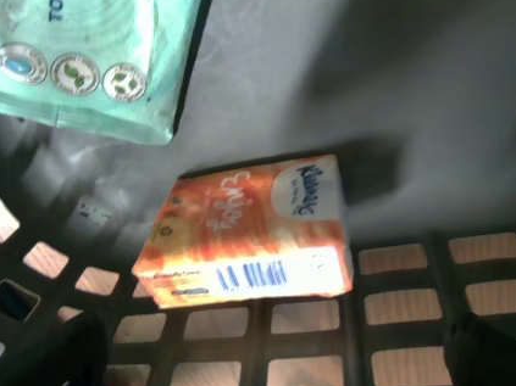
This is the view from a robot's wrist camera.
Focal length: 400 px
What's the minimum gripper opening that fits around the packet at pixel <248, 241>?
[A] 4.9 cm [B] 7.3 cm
[B] 7.3 cm

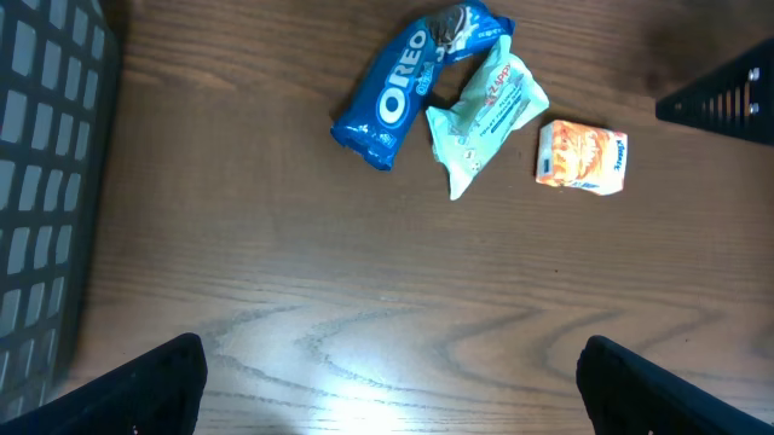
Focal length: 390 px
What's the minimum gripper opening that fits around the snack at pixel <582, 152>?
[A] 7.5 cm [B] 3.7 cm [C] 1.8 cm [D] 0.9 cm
[A] 7.5 cm

